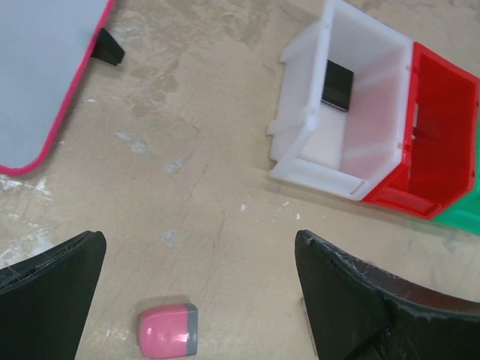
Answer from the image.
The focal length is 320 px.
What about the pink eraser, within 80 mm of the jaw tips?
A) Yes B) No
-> B
